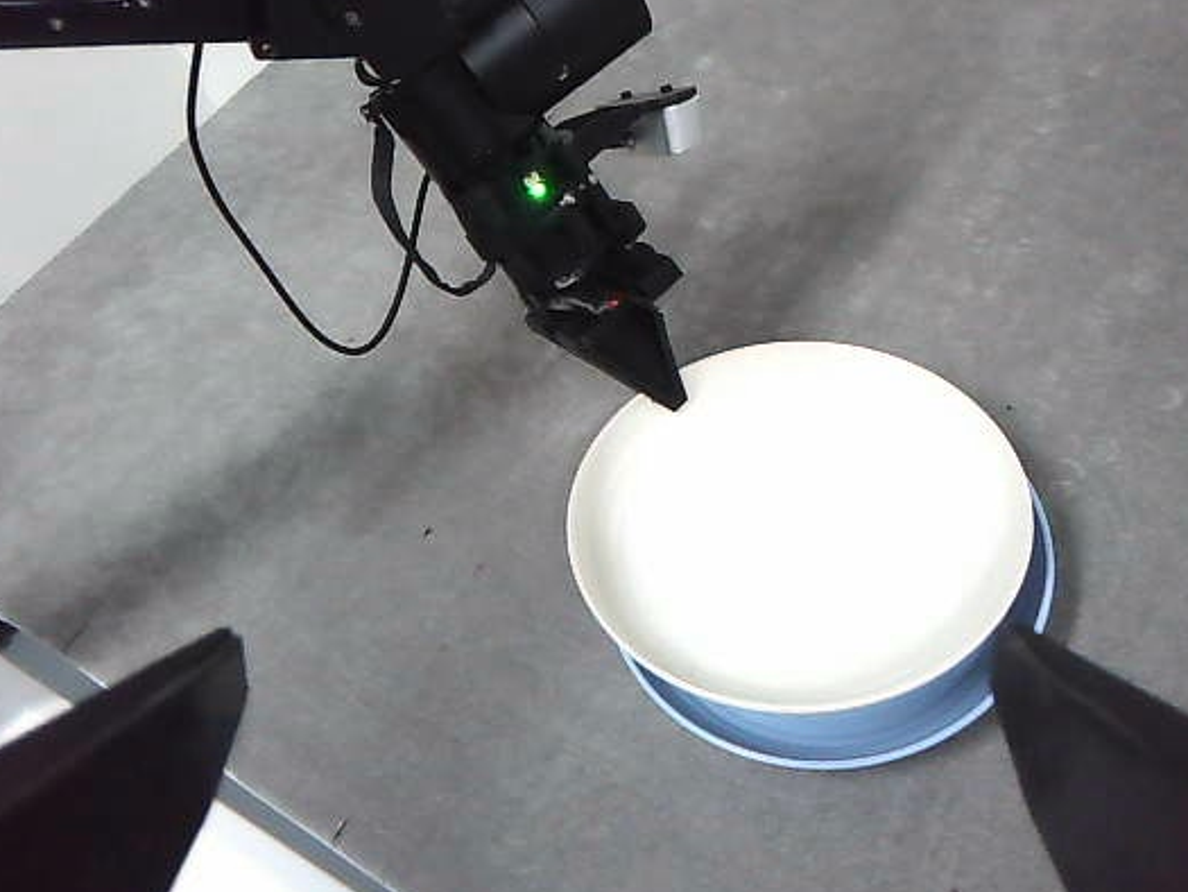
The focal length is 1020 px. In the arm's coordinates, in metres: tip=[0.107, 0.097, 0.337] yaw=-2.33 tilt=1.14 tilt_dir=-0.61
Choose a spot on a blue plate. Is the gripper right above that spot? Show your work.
Blue plate: at (1046, 576)
Where the gripper would land: below the image
Gap right in the image: about 0.100 m
Gap up in the image: about 0.189 m
Image right, in the arm's axes = (cos(yaw), sin(yaw)) = (cos(-2.33), sin(-2.33)) = (-0.688, -0.725)
Image up, in the arm's axes = (-sin(yaw), cos(yaw)) = (0.725, -0.688)
Move = gap right * image right + gap up * image up = 0.100 * (-0.688, -0.725) + 0.189 * (0.725, -0.688) = (0.068, -0.203) m
New position = tip + move = (0.107, 0.097) + (0.068, -0.203) = (0.175, -0.106) m
Distance to move = sqrt(0.068^2 + (-0.203)^2) = 0.214 m
Lined up (within 0.02 m)? 0.214 >= 0.02, so no
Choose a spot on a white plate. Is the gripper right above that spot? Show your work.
White plate: at (804, 517)
Where the gripper would land: below the image
Gap right in the image: about 0.002 m
Gap up in the image: about 0.227 m
Image right, in the arm's axes = (cos(yaw), sin(yaw)) = (cos(-2.33), sin(-2.33)) = (-0.688, -0.725)
Image up, in the arm's axes = (-sin(yaw), cos(yaw)) = (0.725, -0.688)
Move = gap right * image right + gap up * image up = 0.002 * (-0.688, -0.725) + 0.227 * (0.725, -0.688) = (0.163, -0.158) m
New position = tip + move = (0.107, 0.097) + (0.163, -0.158) = (0.270, -0.061) m
Distance to move = sqrt(0.163^2 + (-0.158)^2) = 0.227 m
Lined up (within 0.02 m)? 0.227 >= 0.02, so no
